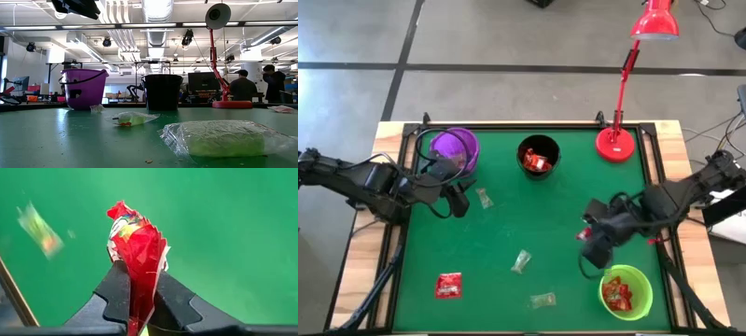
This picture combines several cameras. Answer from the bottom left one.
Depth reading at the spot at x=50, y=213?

approx. 35.8 centimetres

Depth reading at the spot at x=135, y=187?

approx. 34.0 centimetres

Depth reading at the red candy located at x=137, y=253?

approx. 9.1 centimetres

